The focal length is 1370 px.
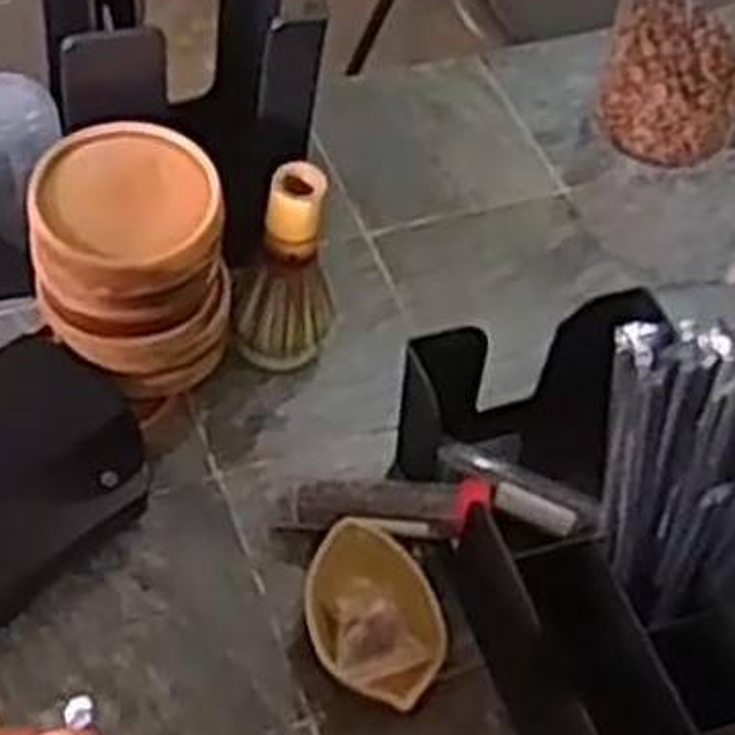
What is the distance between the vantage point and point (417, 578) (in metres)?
0.720

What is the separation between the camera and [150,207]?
69.3cm

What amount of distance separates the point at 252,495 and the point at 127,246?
17.2cm

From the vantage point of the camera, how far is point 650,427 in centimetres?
62.6

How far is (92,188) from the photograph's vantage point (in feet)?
2.280

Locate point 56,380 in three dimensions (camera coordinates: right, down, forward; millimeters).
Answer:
(-172, 7, 751)

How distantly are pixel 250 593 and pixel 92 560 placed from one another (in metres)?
0.087

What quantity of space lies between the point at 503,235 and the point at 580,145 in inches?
4.62

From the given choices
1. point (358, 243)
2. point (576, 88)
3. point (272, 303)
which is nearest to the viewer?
point (272, 303)

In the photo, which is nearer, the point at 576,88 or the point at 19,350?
the point at 19,350

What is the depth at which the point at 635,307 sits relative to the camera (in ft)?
2.536

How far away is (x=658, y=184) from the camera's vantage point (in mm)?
971

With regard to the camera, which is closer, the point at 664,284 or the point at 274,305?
the point at 274,305

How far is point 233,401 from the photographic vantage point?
0.819 m

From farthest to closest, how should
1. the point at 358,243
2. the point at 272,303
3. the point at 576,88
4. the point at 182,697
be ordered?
the point at 576,88 > the point at 358,243 > the point at 272,303 > the point at 182,697

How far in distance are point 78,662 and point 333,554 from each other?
14.3cm

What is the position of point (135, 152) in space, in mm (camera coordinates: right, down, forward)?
(-122, -113, 708)

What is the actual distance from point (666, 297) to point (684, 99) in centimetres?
14.3

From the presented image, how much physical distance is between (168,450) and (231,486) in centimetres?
4.3

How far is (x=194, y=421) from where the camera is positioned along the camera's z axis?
0.803 m

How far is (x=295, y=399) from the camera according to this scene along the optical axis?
828mm

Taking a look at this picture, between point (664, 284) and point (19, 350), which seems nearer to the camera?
point (19, 350)

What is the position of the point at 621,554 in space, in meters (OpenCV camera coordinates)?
(0.117, 0.086, 0.651)
